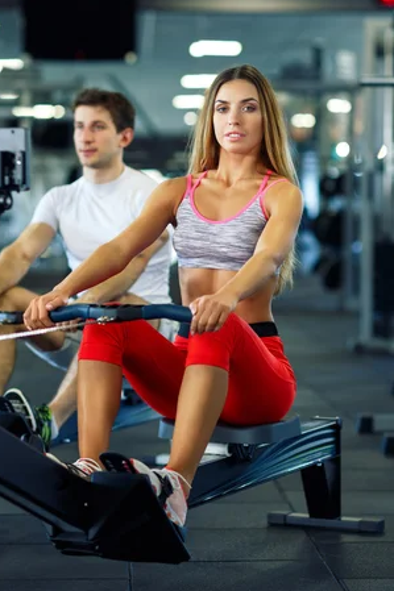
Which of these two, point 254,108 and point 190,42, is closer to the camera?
point 254,108

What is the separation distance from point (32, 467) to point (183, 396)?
0.37 m

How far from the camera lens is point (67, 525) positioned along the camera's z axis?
7.78ft

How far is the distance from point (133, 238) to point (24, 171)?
1.78 ft

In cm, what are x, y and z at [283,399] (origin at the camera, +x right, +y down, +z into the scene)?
(20, 25, 273)

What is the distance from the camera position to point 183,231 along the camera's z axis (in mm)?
2815

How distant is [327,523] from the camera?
3208mm

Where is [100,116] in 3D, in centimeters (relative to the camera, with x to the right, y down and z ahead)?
(-31, -57, 367)

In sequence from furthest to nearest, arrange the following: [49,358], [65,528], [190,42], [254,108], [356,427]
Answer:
[190,42] → [356,427] → [49,358] → [254,108] → [65,528]

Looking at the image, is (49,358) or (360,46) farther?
(360,46)

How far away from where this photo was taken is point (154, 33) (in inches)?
529

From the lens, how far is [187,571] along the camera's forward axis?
2.80 m

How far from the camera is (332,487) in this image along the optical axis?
3.19m

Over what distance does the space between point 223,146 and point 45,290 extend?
7.62m

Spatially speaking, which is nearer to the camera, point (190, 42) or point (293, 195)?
point (293, 195)

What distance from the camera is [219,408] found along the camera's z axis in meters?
2.47

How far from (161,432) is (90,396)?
266 millimetres

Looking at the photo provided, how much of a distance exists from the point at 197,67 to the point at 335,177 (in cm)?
552

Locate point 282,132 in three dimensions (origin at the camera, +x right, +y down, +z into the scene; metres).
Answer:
(0.22, -0.41, 2.92)

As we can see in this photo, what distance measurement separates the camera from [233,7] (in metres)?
10.1

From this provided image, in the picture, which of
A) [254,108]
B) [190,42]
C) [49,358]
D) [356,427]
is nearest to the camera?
[254,108]

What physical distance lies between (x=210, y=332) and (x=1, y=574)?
0.85 m

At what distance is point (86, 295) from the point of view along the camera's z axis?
11.3 feet
